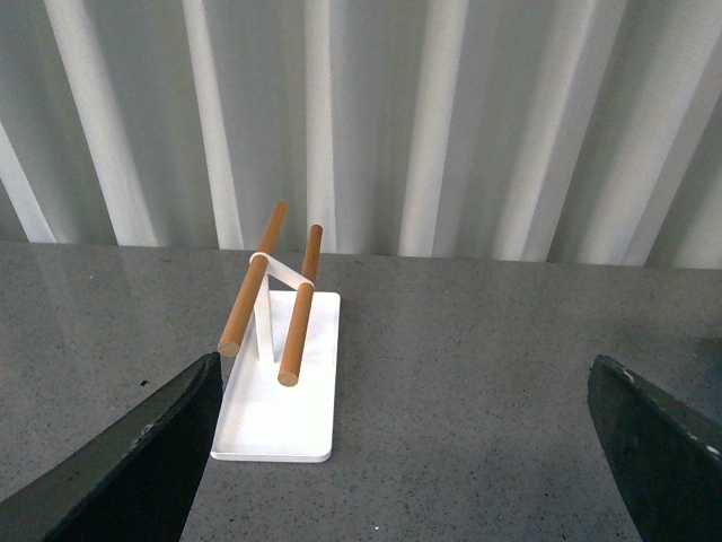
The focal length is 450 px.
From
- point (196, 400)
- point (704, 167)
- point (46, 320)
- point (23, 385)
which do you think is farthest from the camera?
point (704, 167)

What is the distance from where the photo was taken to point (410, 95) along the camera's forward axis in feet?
1.959

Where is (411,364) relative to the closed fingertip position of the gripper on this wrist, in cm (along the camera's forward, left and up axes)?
(39.9, -4.7, -7.4)

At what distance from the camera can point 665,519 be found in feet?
0.257

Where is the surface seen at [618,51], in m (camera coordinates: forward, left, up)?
(0.589, -0.341, 0.299)

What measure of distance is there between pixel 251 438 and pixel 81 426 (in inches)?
6.27

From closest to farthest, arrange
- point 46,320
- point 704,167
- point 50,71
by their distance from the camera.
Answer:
point 46,320 → point 50,71 → point 704,167

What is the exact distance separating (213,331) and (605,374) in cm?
49.6

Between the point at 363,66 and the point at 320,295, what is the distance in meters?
0.299

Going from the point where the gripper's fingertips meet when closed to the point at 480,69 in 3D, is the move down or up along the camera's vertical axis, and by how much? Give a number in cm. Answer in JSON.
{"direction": "up", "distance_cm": 28.7}

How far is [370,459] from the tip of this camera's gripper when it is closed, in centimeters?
32.5

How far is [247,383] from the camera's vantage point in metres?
0.462

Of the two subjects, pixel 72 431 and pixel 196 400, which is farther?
pixel 72 431

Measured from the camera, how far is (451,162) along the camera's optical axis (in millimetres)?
631

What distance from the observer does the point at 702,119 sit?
60.2 centimetres

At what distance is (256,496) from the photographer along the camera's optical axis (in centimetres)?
36.3

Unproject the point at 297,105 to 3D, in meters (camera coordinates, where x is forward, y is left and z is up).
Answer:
(0.609, 0.086, 0.234)

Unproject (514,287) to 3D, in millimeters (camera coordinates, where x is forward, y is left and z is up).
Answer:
(649, -222, -14)

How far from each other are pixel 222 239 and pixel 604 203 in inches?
23.35

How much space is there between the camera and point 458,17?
1.720ft

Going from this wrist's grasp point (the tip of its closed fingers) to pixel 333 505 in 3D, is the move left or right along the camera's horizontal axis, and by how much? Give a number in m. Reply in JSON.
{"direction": "left", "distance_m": 0.031}

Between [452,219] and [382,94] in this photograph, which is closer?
[382,94]

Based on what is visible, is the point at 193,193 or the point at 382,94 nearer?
the point at 382,94

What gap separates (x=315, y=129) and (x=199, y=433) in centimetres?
57.0

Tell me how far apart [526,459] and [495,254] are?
40.3 centimetres

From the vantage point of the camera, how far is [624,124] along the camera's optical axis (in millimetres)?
629

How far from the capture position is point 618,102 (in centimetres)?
62.1
